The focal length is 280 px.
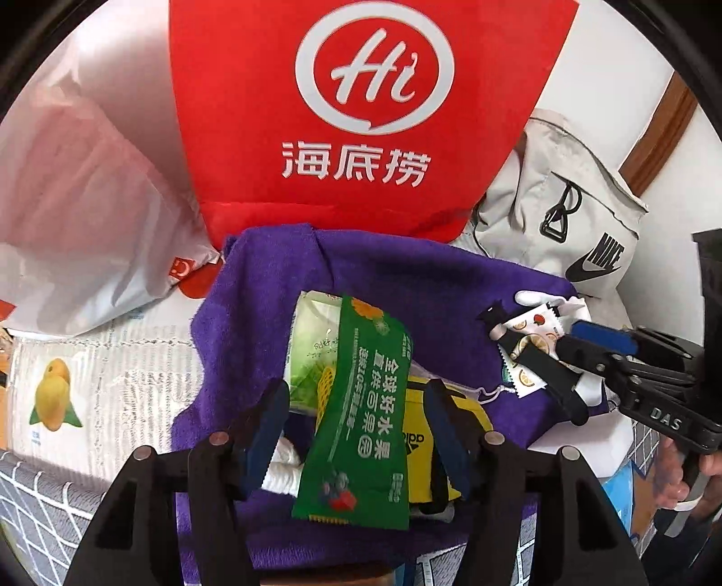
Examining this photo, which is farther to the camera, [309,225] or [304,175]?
[309,225]

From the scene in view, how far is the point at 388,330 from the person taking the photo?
163 mm

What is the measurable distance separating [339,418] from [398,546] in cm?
8.0

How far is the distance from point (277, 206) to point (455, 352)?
174 millimetres

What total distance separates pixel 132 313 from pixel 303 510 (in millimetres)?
195

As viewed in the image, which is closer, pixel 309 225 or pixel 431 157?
pixel 431 157

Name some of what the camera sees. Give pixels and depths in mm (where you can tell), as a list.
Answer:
- green snack packet (361,414): 126 mm
- red Hi bag (365,107): 124 mm
- pale green tissue pack (312,347): 160 mm
- lemon-print cover (90,383)
- white plastic bag (76,189)
- purple towel (406,280): 223 mm

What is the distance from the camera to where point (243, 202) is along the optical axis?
0.575 feet

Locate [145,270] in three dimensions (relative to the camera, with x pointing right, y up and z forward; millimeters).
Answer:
(-150, 31, 154)

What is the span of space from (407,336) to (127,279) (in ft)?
0.638

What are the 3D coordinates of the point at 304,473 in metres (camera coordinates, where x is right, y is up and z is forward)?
(-0.022, -0.067, 0.101)

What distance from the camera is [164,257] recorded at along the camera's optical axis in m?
0.172

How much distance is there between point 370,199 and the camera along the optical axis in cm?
18.7

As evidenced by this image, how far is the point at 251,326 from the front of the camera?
167 millimetres

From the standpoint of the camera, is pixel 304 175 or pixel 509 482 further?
pixel 304 175

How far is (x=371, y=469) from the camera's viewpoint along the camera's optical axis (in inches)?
4.46

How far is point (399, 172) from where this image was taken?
0.552ft

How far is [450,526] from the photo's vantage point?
0.121 m
